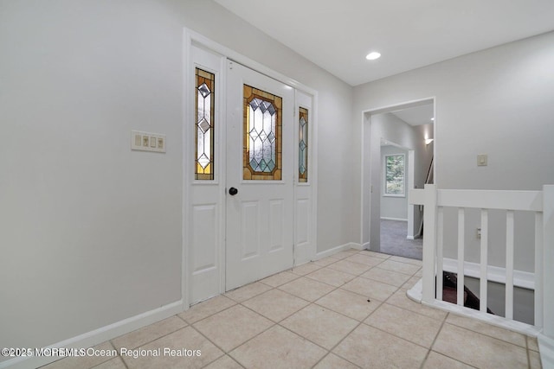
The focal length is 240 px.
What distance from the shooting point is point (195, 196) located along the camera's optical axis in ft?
6.45

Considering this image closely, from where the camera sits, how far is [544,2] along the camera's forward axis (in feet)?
6.67

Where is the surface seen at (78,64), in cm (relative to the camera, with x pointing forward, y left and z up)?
(141, 115, 69)

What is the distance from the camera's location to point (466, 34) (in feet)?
8.23

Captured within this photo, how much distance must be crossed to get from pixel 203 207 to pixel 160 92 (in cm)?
93

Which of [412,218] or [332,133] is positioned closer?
[332,133]

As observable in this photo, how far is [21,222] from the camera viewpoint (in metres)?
1.25

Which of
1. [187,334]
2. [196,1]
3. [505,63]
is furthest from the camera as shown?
[505,63]

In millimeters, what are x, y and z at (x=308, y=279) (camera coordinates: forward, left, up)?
(2498, -322, -972)

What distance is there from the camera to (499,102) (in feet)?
8.81

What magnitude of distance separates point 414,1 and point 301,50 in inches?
45.9

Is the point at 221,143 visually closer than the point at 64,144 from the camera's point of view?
No

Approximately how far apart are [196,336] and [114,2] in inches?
85.6

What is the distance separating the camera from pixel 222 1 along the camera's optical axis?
205 cm

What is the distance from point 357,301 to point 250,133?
5.82 ft

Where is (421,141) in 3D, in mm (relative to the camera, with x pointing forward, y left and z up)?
(6250, -3702, 1105)

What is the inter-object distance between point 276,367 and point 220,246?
1061 mm

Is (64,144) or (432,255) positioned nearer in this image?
(64,144)

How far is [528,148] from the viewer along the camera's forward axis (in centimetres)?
254

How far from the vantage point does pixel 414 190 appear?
6.81 feet

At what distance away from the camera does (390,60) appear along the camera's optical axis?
3.04 meters

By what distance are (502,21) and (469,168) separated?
147cm

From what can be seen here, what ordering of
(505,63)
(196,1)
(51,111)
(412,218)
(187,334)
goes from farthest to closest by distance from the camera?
1. (412,218)
2. (505,63)
3. (196,1)
4. (187,334)
5. (51,111)
